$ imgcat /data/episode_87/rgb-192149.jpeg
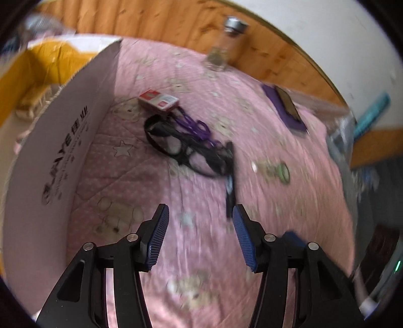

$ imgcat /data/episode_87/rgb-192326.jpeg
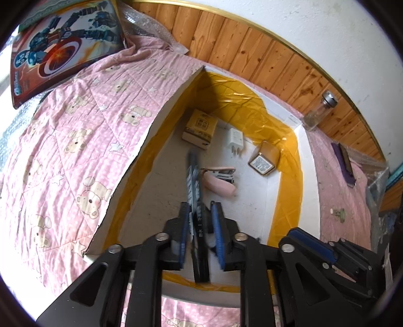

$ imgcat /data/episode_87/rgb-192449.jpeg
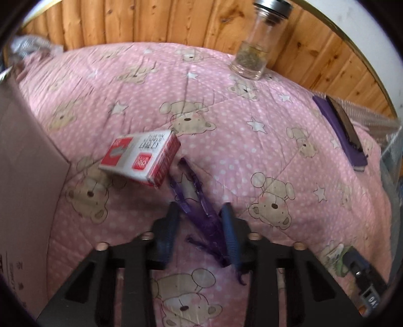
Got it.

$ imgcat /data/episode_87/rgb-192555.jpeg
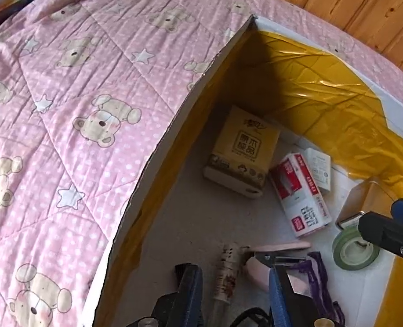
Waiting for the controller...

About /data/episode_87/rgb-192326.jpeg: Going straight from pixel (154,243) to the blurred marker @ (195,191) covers 6.0 cm.
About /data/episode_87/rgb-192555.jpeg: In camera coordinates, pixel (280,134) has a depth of 26.9 cm.
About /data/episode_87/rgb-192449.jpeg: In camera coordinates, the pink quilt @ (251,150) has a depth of 16.7 cm.
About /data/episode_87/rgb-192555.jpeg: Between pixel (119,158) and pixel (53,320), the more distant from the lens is pixel (119,158).
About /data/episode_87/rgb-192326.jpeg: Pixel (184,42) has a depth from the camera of 46.8 cm.
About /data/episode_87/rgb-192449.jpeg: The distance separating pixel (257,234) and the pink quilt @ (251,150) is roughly 10.8 cm.
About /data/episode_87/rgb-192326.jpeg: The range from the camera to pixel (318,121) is 46.0 cm.
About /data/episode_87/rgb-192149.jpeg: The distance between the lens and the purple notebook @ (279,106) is 43.8 cm.
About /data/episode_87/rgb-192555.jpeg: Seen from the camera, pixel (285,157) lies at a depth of 24.0 cm.
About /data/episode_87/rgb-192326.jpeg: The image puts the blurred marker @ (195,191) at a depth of 12.4 cm.
